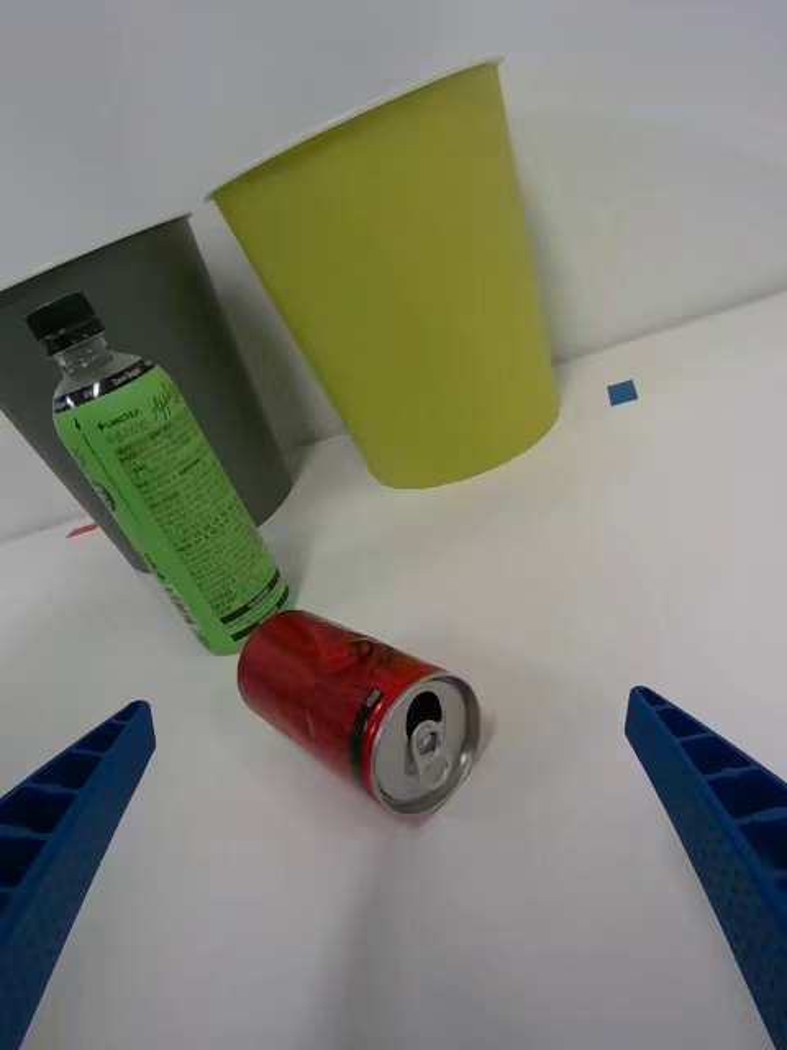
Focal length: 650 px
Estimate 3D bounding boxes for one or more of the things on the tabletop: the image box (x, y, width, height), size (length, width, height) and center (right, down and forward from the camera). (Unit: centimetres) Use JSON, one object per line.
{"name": "red soda can", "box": [238, 610, 242, 204], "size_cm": [9.6, 5.1, 5.3], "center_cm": [-1.9, 7.5, 26.3]}

